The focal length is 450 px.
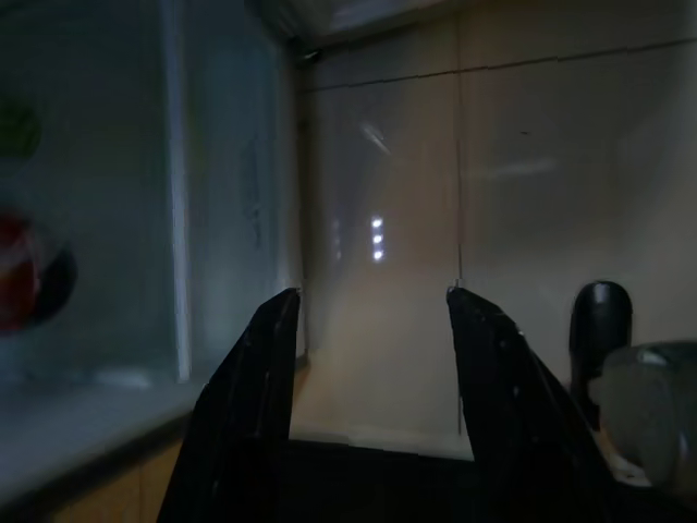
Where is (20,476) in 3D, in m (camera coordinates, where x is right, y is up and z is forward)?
(-0.199, -0.133, 0.271)

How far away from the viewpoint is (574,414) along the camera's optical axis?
7.2 centimetres

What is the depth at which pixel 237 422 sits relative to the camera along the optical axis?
7.0cm

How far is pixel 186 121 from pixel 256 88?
0.692 ft

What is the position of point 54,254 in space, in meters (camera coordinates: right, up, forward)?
(-0.252, 0.003, 0.382)

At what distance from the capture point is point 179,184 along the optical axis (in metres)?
0.338

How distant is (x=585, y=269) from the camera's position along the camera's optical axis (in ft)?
1.853

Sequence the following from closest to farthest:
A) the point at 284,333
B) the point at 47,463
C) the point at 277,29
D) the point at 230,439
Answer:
the point at 230,439, the point at 284,333, the point at 47,463, the point at 277,29

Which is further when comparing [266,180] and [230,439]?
[266,180]

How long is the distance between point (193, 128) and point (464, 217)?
1.262ft

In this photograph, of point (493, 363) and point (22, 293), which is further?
point (22, 293)

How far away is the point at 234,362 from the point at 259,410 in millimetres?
12

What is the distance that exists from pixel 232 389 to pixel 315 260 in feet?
1.915

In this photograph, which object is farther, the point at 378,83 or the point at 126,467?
the point at 378,83

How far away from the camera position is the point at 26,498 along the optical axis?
25.8cm

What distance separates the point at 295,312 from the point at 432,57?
1.991 ft

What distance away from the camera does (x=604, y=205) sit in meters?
0.564

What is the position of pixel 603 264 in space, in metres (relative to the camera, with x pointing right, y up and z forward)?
(0.321, -0.008, 0.558)

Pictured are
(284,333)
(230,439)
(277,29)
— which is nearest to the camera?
(230,439)

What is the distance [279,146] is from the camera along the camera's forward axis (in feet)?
1.905

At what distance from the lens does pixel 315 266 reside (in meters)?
0.658

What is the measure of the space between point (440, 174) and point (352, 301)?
8.53 inches

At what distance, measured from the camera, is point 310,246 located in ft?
2.171
